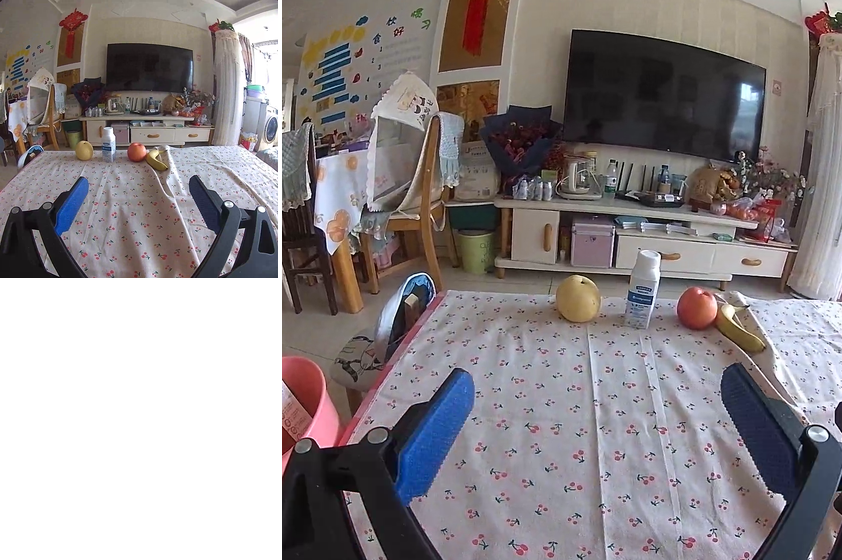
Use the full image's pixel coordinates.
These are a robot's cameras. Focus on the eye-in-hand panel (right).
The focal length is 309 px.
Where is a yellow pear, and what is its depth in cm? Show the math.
Position in the image: (578, 297)
Opposite edges: (578, 275), (578, 323)
Size in pixels = 323 - 275 = 48 px
Real size ≈ 8.4 cm
Depth = focal length × real size / size in pixels = 309 × 8.4 / 48 = 54.1 cm
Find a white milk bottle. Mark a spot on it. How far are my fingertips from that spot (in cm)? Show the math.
Where the fingertips would meet: pixel (596, 363), depth ≈ 13.1 cm
White milk bottle: pixel (642, 288), depth ≈ 51.8 cm
Forward = object depth - fingertip depth = 51.8 - 13.1 = 38.7 cm
Right of the fingertips ≈ 7.7 cm
Down from the fingertips ≈ -2.6 cm
Total distance = √(forward² + right² + down²) = √(38.7² + 7.7² + (-2.6)²) = 39.5 cm
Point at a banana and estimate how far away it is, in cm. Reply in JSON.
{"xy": [740, 329], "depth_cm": 50.8}
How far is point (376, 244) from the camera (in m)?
1.38
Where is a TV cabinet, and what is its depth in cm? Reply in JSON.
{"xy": [642, 240], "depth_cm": 159.1}
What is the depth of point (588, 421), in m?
0.35
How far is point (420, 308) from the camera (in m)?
0.62
